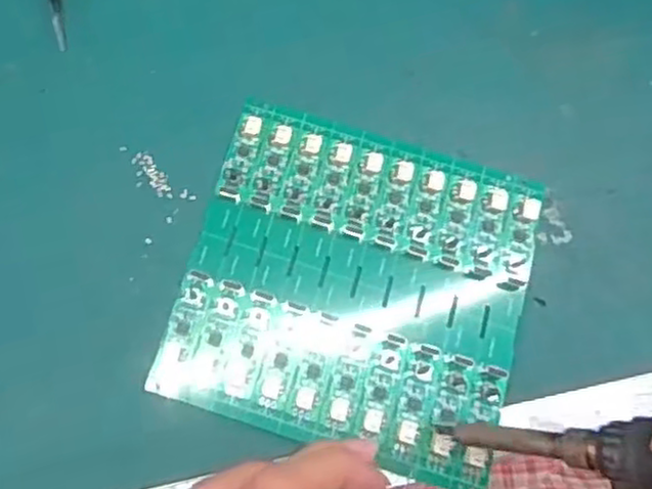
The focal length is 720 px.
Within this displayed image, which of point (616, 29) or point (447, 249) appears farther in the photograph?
point (616, 29)

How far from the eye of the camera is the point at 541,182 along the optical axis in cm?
34.3

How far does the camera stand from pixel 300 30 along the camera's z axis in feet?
1.13

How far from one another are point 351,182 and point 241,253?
59 mm

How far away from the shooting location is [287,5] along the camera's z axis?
0.34 m

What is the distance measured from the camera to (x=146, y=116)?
320 mm

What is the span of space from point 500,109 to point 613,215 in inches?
2.73

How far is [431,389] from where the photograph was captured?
12.16 inches

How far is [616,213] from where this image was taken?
341 millimetres

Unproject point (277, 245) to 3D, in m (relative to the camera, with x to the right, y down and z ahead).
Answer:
(-0.022, -0.001, 0.314)

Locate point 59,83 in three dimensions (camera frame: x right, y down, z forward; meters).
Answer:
(-0.123, -0.075, 0.318)

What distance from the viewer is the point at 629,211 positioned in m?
0.34

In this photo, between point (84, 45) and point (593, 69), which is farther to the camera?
point (593, 69)

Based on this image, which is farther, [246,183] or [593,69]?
[593,69]

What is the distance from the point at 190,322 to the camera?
0.990 ft

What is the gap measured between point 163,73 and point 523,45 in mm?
176

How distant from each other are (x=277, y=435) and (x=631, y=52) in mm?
245

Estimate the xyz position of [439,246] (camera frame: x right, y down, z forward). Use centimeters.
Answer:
(4.8, -0.1, 32.1)

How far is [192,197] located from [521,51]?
0.17 meters

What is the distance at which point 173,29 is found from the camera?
1.085ft

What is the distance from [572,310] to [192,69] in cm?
20.1
